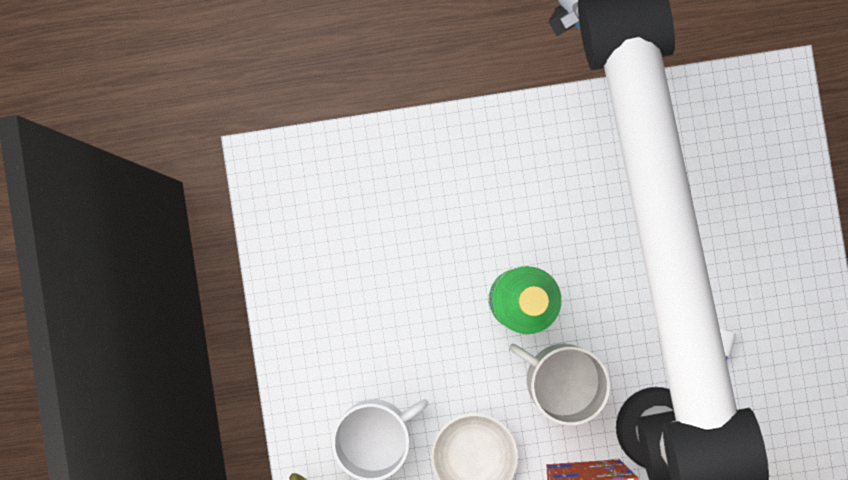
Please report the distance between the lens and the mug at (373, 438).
It's roughly 182 centimeters from the lens.
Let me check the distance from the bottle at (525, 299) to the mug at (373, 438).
Best guess: 38 centimeters.
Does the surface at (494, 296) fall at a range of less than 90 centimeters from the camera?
nope
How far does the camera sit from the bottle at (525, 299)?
Close to 153 centimeters.
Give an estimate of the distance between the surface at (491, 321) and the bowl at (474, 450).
~16 centimeters
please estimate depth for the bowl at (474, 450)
About 182 centimeters.
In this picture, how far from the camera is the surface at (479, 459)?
Around 182 centimeters.
